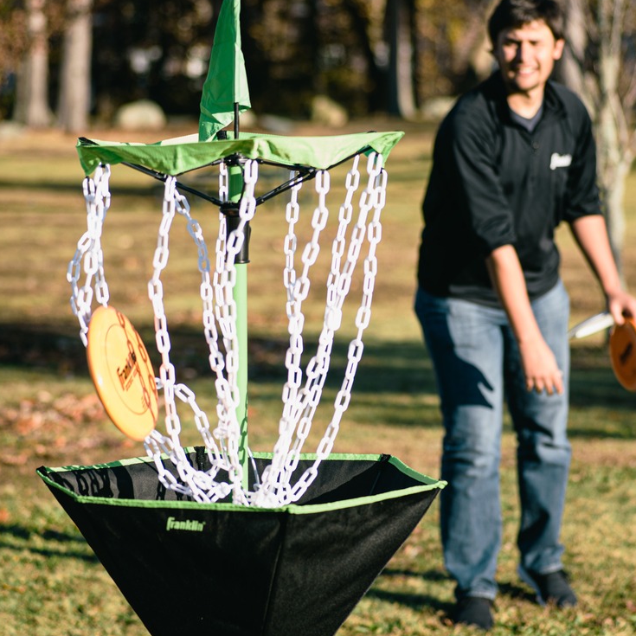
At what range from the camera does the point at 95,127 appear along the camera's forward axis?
62.2 meters

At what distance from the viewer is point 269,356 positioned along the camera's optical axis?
17.4 metres

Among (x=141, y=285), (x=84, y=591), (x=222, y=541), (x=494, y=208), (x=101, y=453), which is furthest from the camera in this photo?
(x=141, y=285)

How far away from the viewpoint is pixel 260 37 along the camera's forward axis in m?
74.7

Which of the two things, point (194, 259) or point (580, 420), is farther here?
point (194, 259)

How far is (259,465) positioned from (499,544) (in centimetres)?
247

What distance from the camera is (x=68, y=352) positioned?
17532 mm

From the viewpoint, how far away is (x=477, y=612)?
7.49 m

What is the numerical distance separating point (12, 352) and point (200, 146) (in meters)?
13.5

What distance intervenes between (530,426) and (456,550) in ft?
1.87

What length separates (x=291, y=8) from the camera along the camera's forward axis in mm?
77322

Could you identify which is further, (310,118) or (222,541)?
(310,118)

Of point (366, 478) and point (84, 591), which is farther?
point (84, 591)

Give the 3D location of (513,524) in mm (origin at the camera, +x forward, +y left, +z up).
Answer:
(9696, -966, -1022)

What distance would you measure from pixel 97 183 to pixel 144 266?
21189 mm

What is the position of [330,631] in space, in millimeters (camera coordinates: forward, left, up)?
(4805, -32, -767)

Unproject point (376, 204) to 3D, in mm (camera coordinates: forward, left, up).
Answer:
(4765, -143, 275)

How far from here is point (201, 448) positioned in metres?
5.36

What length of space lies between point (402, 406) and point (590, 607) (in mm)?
6323

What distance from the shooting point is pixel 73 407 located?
45.2ft

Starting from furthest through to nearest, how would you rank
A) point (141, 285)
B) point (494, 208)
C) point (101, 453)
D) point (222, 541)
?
point (141, 285) → point (101, 453) → point (494, 208) → point (222, 541)

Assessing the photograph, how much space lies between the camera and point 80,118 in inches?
2298

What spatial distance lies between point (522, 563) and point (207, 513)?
3930 mm
